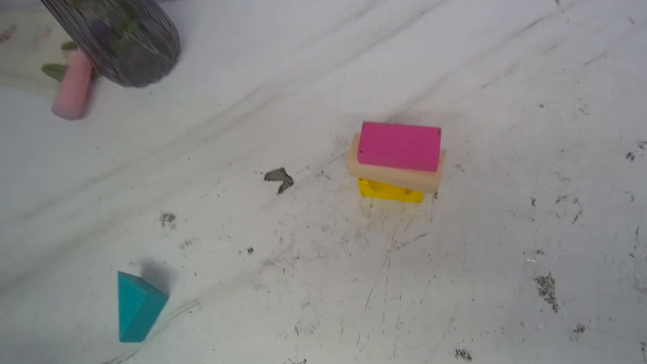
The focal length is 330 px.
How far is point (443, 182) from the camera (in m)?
0.304
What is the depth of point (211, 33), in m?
0.419
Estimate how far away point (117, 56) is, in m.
0.383
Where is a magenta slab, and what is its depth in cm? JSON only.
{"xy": [402, 146], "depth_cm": 24.2}
